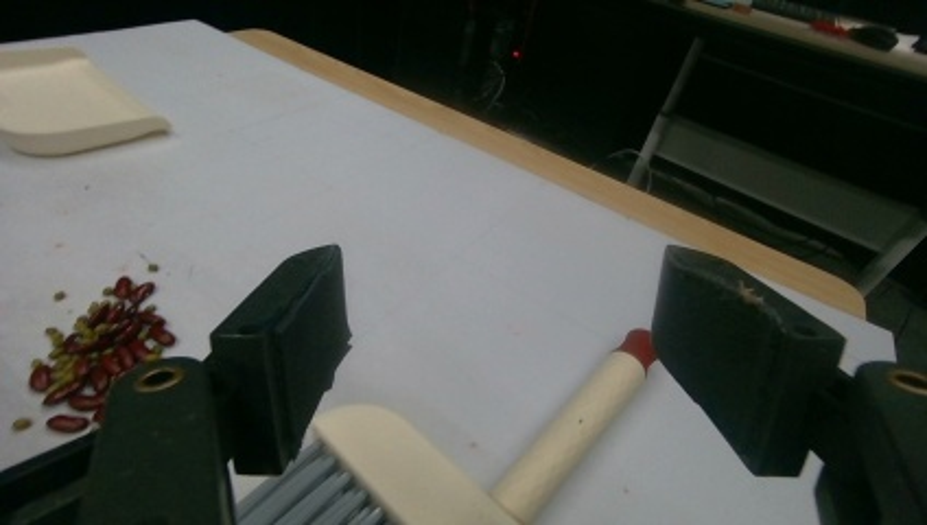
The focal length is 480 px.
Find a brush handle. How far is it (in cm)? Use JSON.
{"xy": [532, 480], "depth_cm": 21.7}
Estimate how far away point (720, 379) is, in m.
0.079
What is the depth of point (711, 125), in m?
1.497
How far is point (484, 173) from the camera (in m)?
0.427
